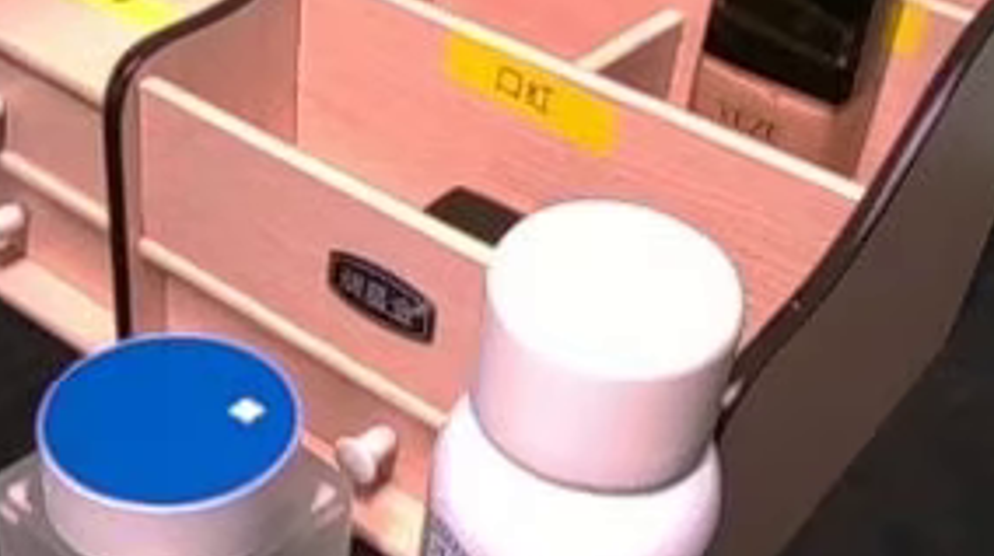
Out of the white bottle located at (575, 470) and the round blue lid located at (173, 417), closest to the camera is the white bottle.
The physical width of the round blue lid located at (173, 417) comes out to 52 mm.
